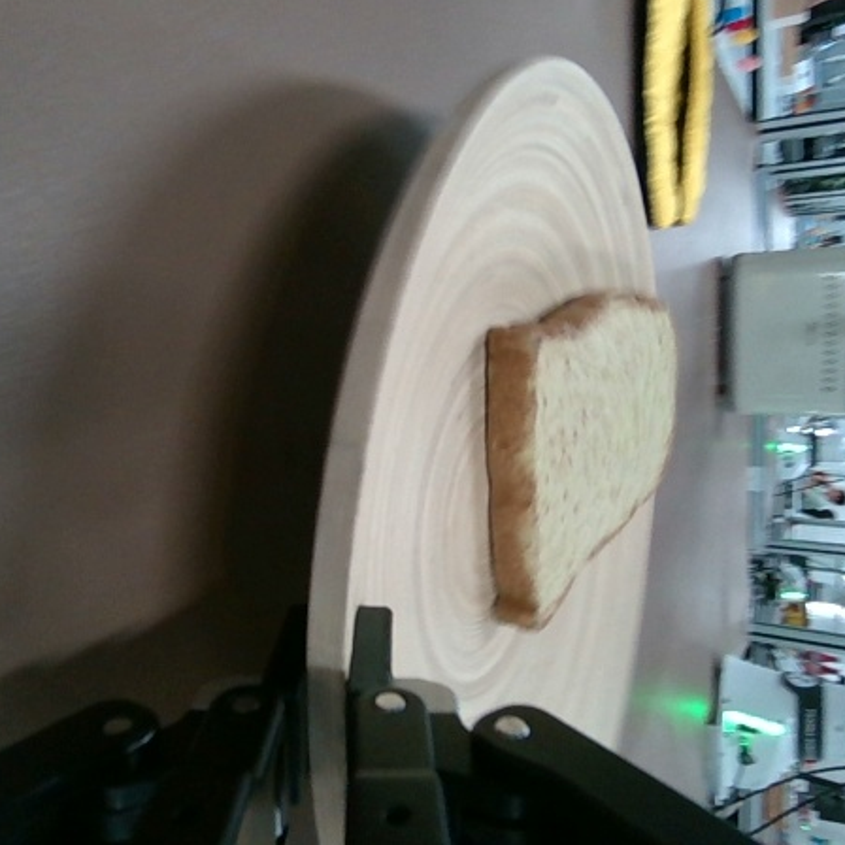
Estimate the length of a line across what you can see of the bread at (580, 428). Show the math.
True size ~ 11.1 cm
Edge pixels: (580, 298), (580, 570)
Size in the image = 570 - 298 = 272 px
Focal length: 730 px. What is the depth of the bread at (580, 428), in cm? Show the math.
Distance = focal length * true size / size in the image = 730 * 11.1 / 272 = 29.8 cm
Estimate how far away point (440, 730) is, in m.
0.118
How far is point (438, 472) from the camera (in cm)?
22.9
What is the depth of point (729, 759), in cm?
113.7
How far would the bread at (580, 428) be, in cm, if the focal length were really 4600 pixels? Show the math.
Distance = focal length * true size / size in the image = 4600 * 11.1 / 272 = 187.7 cm
